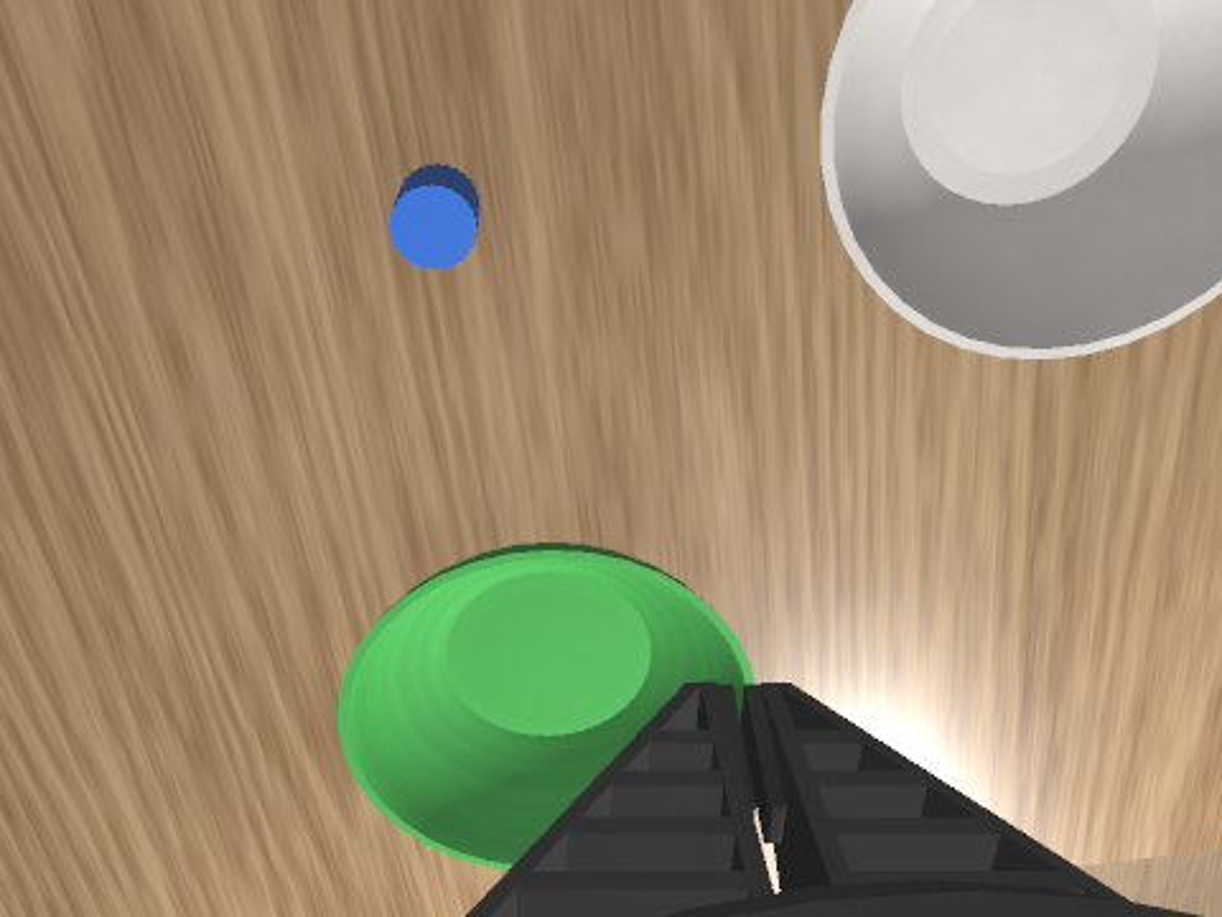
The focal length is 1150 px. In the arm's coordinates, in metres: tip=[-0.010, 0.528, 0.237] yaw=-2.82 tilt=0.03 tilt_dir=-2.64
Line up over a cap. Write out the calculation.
Cap: pixel (436, 217)
Where the gripper would land: (607, 160)
Gap right in the picture ≈ -0.045 m
Gap up in the picture ≈ -0.009 m
Picture right, in the arm's axes = (cos(yaw), sin(yaw)) = (cos(-2.82), sin(-2.82)) = (-0.949, -0.316)
Picture up, in the arm's axes = (-sin(yaw), cos(yaw)) = (0.316, -0.949)
Move = gap right × picture right + gap up × picture up = -0.045 × (-0.949, -0.316) + (-0.009) × (0.316, -0.949) = (0.040, 0.023) m
New position = tip + move = (-0.010, 0.528) + (0.040, 0.023) = (0.030, 0.551) m
Distance to move = √(0.040² + 0.023²) = 0.046 m
Lined up already (within 0.02 m)? 0.046 ≥ 0.02, so no
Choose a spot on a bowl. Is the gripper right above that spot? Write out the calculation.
Bowl: pixel (1078, 156)
Where the gripper would land: (607, 160)
Gap right in the picture ≈ 0.128 m
Gap up in the picture ≈ 0.003 m
Picture right, in the arm's axes = (cos(yaw), sin(yaw)) = (cos(-2.82), sin(-2.82)) = (-0.949, -0.316)
Picture up, in the arm's axes = (-sin(yaw), cos(yaw)) = (0.316, -0.949)
Move = gap right × picture right + gap up × picture up = 0.128 × (-0.949, -0.316) + 0.003 × (0.316, -0.949) = (-0.121, -0.043) m
New position = tip + move = (-0.010, 0.528) + (-0.121, -0.043) = (-0.131, 0.485) m
Distance to move = √((-0.121)² + (-0.043)²) = 0.128 m
Lined up (within 0.02 m)? 0.128 ≥ 0.02, so no
